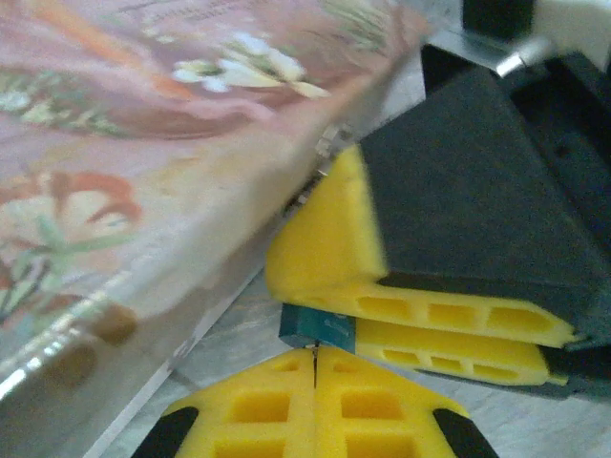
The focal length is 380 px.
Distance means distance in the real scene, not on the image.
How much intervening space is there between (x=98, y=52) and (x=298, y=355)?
0.080 m

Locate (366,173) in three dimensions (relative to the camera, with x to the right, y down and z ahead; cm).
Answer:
(1.1, -1.1, 7.3)

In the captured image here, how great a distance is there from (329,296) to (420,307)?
0.018m

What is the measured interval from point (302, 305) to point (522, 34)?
0.358ft

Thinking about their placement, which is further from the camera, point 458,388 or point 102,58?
point 458,388

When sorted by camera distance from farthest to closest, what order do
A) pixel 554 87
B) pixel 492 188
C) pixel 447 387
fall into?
1. pixel 447 387
2. pixel 554 87
3. pixel 492 188

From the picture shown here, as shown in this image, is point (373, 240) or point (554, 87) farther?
point (554, 87)

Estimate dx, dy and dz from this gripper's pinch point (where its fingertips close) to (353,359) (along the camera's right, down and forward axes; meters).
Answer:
(0.008, -0.007, -0.011)

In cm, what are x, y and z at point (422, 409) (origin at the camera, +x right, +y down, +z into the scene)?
(1.9, 3.0, 6.3)

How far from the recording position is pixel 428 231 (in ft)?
0.199

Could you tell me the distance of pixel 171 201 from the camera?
0.062m

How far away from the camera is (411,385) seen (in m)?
0.071

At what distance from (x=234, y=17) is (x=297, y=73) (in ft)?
0.102

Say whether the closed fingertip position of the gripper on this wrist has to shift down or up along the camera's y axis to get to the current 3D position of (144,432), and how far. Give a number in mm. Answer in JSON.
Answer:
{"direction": "down", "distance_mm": 28}

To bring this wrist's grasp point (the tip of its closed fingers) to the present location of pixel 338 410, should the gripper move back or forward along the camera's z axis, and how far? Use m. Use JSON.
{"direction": "back", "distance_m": 0.029}

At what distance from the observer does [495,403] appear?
0.171 meters

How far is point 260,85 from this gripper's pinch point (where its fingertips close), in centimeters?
7.4

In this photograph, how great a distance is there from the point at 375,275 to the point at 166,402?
0.097 m

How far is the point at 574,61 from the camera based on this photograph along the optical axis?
3.16 inches

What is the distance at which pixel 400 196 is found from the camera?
0.219 ft

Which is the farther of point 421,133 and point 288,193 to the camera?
point 288,193

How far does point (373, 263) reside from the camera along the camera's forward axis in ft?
0.205

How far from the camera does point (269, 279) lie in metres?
0.093

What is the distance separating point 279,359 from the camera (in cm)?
8.2

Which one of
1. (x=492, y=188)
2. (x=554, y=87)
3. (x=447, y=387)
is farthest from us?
(x=447, y=387)

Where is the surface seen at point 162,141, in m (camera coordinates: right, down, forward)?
(-0.027, -0.016, 0.069)

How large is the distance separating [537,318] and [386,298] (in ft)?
0.086
